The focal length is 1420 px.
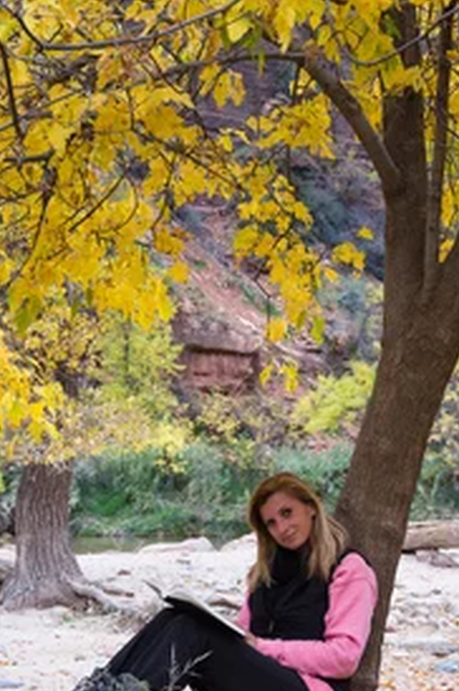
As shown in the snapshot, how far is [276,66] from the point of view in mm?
36640

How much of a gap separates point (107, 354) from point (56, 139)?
20803mm

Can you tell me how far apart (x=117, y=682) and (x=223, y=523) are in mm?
19878

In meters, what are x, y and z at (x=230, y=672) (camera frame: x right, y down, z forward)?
(0.00, 1.11, 4.87)

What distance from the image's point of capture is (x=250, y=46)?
4.07 meters

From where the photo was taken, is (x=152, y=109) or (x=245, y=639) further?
(x=245, y=639)

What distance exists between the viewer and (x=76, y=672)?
9.41m

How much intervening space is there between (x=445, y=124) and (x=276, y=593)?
5.97 ft

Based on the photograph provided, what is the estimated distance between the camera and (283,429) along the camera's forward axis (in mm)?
28808

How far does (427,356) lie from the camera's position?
540 cm

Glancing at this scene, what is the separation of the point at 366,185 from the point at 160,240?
125 ft

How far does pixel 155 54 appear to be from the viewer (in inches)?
171

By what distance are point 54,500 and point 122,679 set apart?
7959mm

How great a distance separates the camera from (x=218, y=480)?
25721mm

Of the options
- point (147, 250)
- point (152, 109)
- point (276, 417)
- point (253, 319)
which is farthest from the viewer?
point (253, 319)

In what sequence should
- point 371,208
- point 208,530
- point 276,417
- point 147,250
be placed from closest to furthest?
1. point 147,250
2. point 208,530
3. point 276,417
4. point 371,208

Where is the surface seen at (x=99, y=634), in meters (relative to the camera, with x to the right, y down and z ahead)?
(-1.01, 2.24, 11.10)

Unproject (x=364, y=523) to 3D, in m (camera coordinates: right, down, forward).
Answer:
(0.52, 0.68, 5.50)

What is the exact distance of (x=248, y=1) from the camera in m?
3.33

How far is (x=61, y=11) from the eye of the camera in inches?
142

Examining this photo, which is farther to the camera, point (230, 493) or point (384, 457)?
point (230, 493)

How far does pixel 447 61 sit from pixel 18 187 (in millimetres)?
1464

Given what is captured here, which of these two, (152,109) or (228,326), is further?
(228,326)
